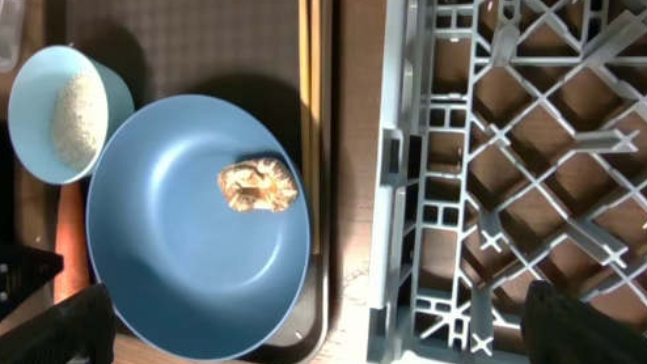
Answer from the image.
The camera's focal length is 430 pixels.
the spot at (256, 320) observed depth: 334 millimeters
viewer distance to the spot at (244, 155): 353 millimeters
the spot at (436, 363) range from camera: 290 millimeters
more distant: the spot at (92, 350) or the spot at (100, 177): the spot at (100, 177)
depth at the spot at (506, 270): 288 millimeters
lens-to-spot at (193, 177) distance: 371 millimeters
